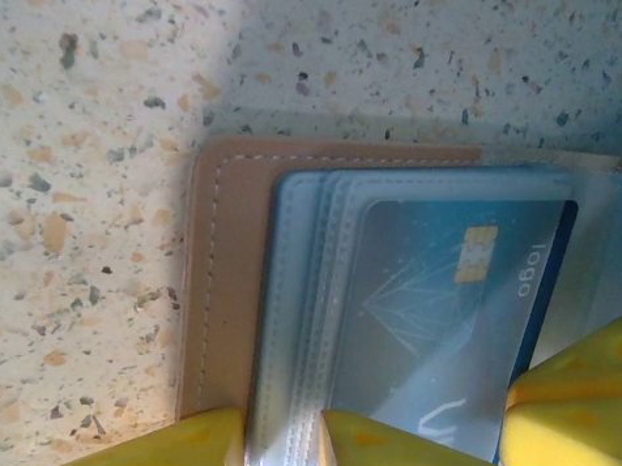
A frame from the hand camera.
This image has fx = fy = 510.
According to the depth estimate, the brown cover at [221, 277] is 0.08 meters from the camera.
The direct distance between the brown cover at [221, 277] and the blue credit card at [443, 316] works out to 0.04 meters.
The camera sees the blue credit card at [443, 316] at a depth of 0.10 meters.
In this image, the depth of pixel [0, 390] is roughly 0.07 meters.
